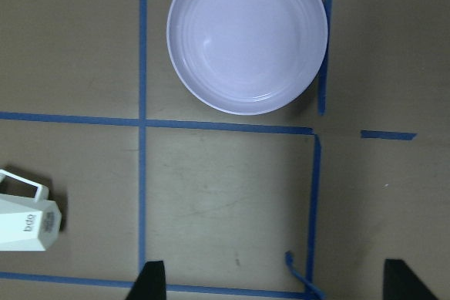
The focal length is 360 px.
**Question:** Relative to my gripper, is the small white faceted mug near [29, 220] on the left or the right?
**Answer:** left

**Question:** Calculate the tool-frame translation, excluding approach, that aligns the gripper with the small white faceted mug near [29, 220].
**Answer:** left by 11.4 inches / down by 3.2 inches

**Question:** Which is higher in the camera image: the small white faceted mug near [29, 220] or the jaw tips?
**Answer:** the small white faceted mug near [29, 220]

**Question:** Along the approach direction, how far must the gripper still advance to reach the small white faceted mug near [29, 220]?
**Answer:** 11.2 inches

